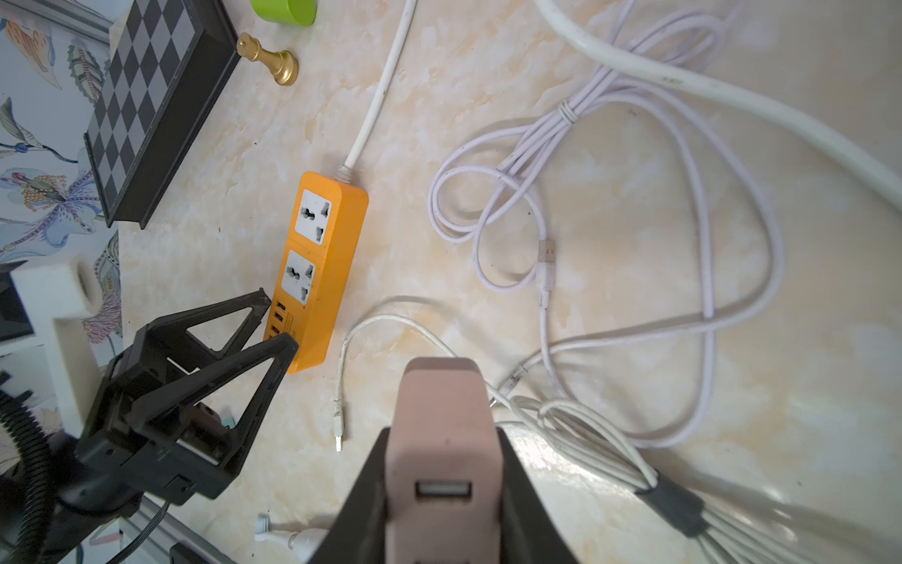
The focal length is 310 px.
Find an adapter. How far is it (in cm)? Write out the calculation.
Location: (330, 204)
Edges: (280, 267), (345, 284)
Size in pixels = √((345 - 280)² + (284 - 267)²) = 67 px
Actual size ≈ 5.5 cm
Depth = focal length · actual size / size in pixels = 310 · 5.5 / 67 = 25.4 cm
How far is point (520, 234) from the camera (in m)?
0.205
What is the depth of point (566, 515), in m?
0.195
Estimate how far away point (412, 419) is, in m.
0.074
